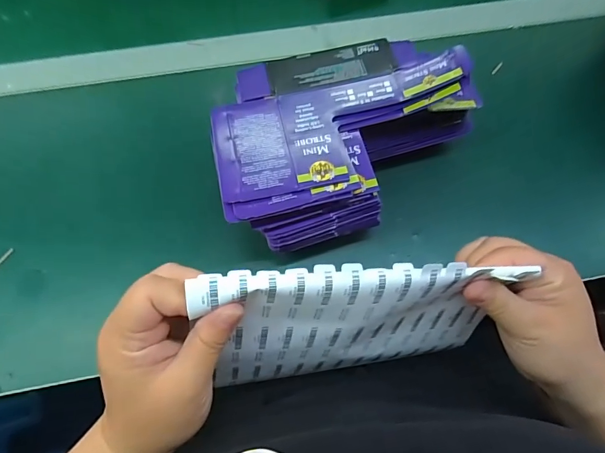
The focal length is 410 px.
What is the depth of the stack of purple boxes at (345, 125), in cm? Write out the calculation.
Opposite edges: (210, 125), (469, 125)
Actual span: about 23.4 cm
Span in the image = 469 - 210 = 259 px
Depth = focal length * actual span / span in the image = 410 * 23.4 / 259 = 37.0 cm
